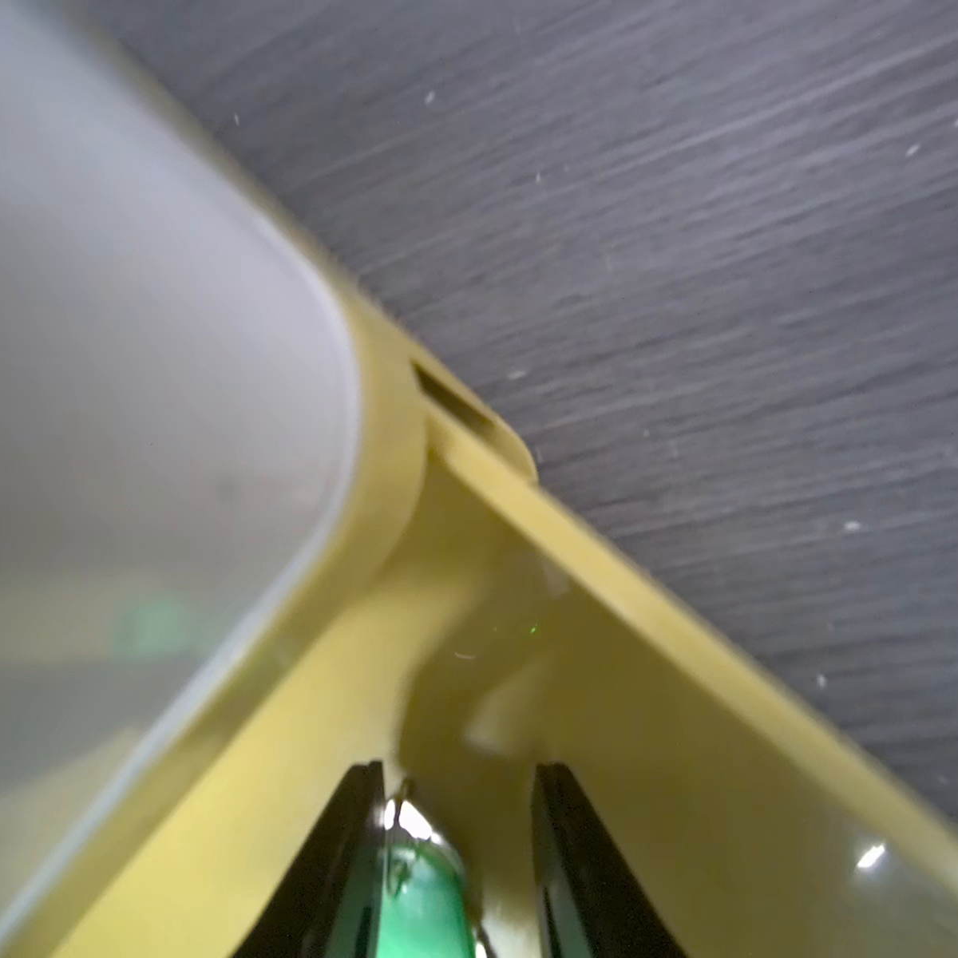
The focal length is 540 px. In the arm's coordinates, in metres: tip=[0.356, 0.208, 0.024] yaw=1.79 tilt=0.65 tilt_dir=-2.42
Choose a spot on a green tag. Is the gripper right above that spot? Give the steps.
Green tag: at (423, 904)
Where the gripper would land: (484, 775)
Error right in the image ≈ -0.010 m
Error up in the image ≈ -0.020 m
Image right, in the arm's axes = (cos(yaw), sin(yaw)) = (cos(1.79), sin(1.79)) = (-0.217, 0.976)
Image up, in the arm's axes = (-sin(yaw), cos(yaw)) = (-0.976, -0.217)
Move = error right * image right + error up * image up = -0.010 * (-0.217, 0.976) + (-0.020) * (-0.976, -0.217) = (0.022, -0.005) m
New position = tip + move = (0.356, 0.208) + (0.022, -0.005) = (0.378, 0.203) m
Length of the move = sqrt(0.022^2 + (-0.005)^2) = 0.023 m
Lined up (within 0.02 m)? 0.023 >= 0.02, so no
